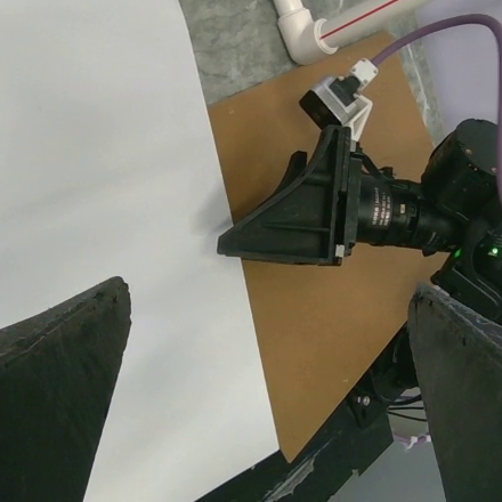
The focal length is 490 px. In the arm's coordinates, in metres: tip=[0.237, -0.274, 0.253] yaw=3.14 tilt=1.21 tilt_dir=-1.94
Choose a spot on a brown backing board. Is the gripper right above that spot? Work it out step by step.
Brown backing board: at (328, 310)
Where the gripper would land: (26, 302)
Offset right in the picture ≈ 0.273 m
Offset up in the picture ≈ 0.000 m
Picture right, in the arm's axes = (cos(yaw), sin(yaw)) = (cos(3.14), sin(3.14)) = (-1.000, 0.002)
Picture up, in the arm's axes = (-sin(yaw), cos(yaw)) = (-0.002, -1.000)
Move = offset right · picture right + offset up · picture up = 0.273 · (-1.000, 0.002) + 0.000 · (-0.002, -1.000) = (-0.273, 0.001) m
Goal = tip + move = (0.237, -0.274) + (-0.273, 0.001) = (-0.036, -0.273) m
Length of the move = √((-0.273)² + 0.001²) = 0.273 m
Lined up (within 0.02 m)? 0.273 ≥ 0.02, so no
